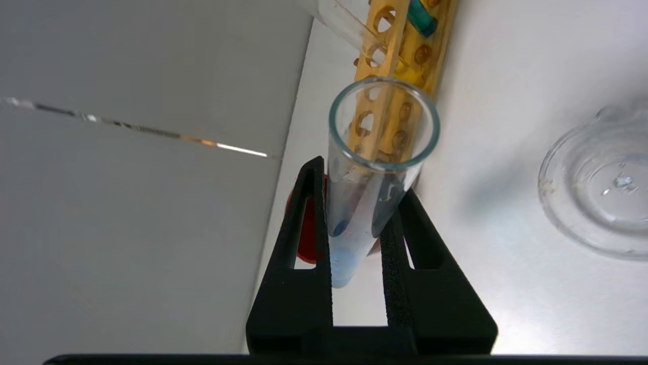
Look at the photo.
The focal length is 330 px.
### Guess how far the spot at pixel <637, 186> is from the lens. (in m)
0.22 metres

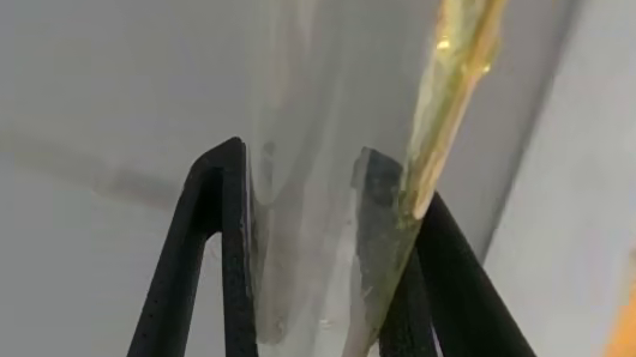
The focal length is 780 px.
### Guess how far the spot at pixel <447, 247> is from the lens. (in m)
0.11 metres

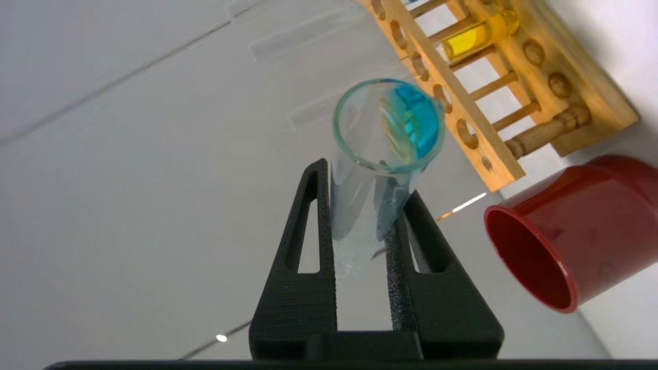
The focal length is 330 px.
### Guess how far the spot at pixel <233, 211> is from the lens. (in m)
0.45 metres

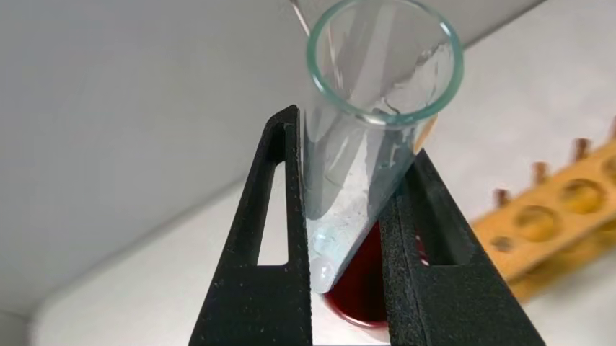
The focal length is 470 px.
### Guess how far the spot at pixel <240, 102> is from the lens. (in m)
0.39 metres

